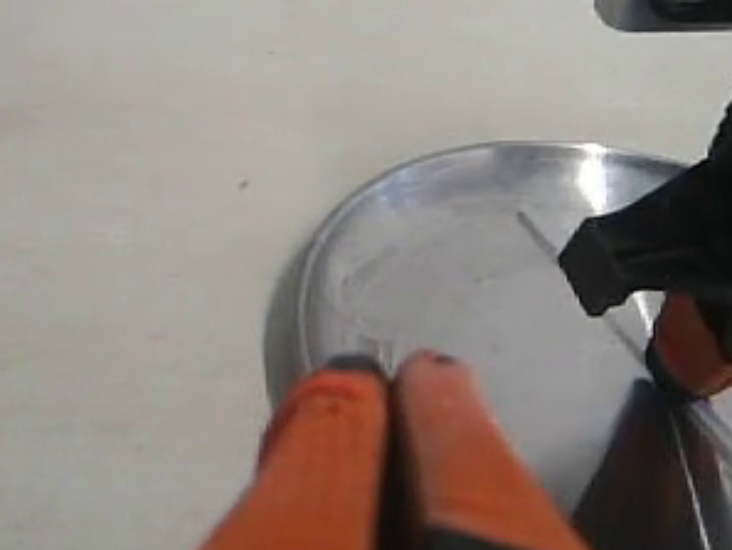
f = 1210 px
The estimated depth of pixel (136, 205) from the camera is eighteen inches.
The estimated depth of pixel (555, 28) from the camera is twenty-six inches.
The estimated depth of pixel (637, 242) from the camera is thirteen inches.
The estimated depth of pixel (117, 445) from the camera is fifteen inches.
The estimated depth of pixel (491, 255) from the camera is eighteen inches.
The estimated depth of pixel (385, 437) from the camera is four inches.
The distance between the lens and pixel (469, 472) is four inches.
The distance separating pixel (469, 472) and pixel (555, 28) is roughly twenty-three inches.
